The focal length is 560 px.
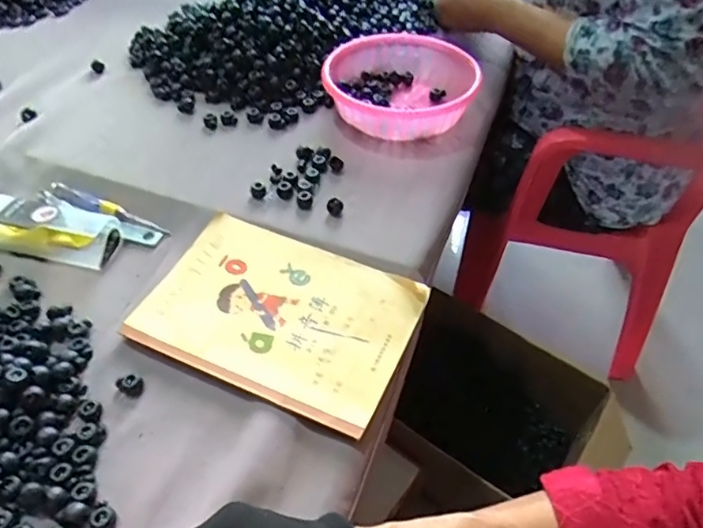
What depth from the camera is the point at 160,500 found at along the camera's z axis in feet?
1.20

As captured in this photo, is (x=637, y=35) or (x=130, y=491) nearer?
(x=130, y=491)

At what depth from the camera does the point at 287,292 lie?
47.5cm

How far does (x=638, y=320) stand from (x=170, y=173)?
814mm

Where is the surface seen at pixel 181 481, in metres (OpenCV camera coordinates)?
(-0.113, 0.144, 0.373)

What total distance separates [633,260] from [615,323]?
0.40 metres

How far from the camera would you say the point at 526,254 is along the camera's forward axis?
1.12 meters

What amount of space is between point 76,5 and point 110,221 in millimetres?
528

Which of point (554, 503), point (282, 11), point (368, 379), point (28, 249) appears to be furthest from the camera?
point (282, 11)

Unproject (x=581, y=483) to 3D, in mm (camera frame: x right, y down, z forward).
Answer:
(139, 132, 340)

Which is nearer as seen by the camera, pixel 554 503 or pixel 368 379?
pixel 554 503

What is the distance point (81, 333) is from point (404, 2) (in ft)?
2.19

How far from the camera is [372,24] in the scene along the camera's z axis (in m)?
0.76

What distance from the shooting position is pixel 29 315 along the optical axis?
1.516ft

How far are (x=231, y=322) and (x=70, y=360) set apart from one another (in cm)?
12.2

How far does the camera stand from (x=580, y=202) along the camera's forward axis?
2.508 ft

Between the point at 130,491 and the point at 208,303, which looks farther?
the point at 208,303

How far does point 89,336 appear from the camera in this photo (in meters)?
0.45

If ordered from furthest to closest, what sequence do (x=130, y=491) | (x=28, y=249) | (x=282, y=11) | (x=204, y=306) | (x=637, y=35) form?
1. (x=282, y=11)
2. (x=637, y=35)
3. (x=28, y=249)
4. (x=204, y=306)
5. (x=130, y=491)

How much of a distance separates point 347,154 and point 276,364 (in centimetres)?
25.3

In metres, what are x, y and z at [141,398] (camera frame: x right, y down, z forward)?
(-0.155, 0.099, 0.417)

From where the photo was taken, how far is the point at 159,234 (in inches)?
20.91

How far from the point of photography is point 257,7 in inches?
27.26
